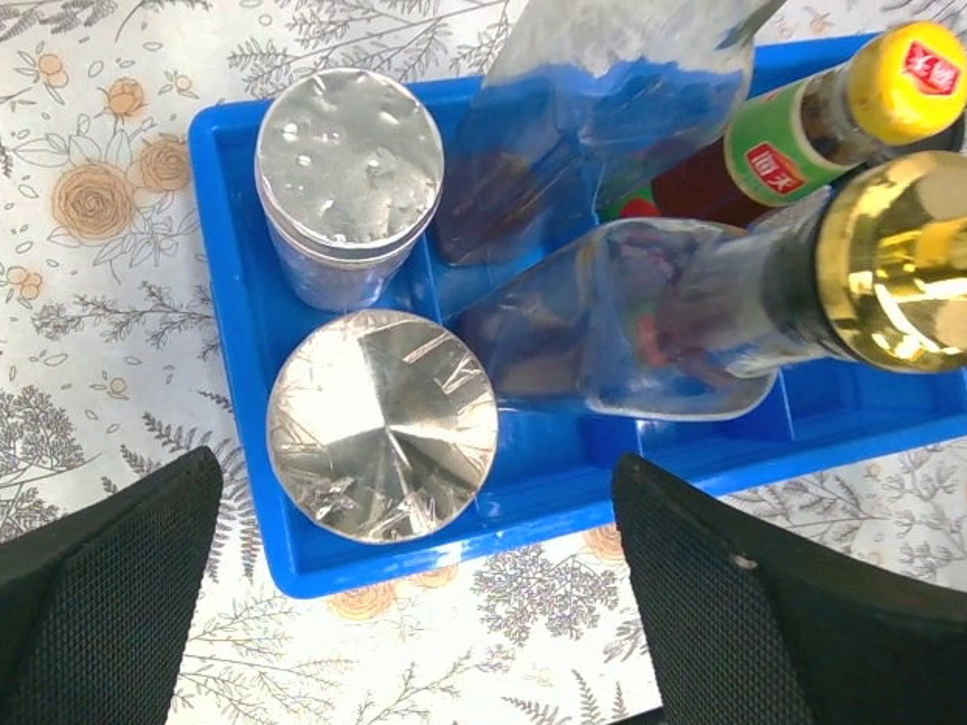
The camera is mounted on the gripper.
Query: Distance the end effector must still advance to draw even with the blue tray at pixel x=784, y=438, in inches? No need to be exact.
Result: 4 inches.
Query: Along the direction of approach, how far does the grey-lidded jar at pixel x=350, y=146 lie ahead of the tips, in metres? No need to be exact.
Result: 0.10 metres.
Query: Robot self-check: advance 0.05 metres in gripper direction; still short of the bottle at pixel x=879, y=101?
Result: Yes.
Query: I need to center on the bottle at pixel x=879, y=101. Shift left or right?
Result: Right.
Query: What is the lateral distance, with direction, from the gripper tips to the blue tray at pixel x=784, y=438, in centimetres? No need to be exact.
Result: Right by 18 centimetres.
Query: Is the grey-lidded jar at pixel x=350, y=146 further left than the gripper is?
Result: Yes.
